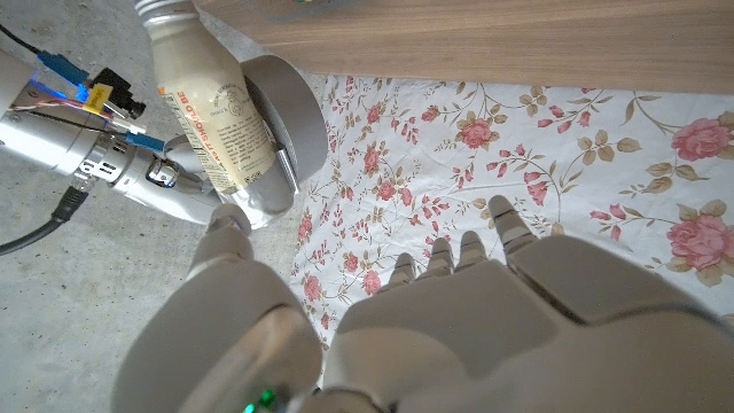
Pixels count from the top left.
Input: Report the depth value at the tape at (290, 115). [m]
Output: 0.249 m
Input: How long would a straight line from point (657, 83) to point (547, 59) be? [m]
Output: 0.134 m
Input: Please tell me the depth of point (260, 255) as seen from the camera. [m]
Output: 1.007 m
Input: Where along the depth axis is point (657, 83), counting from the camera? [m]
Output: 0.335 m
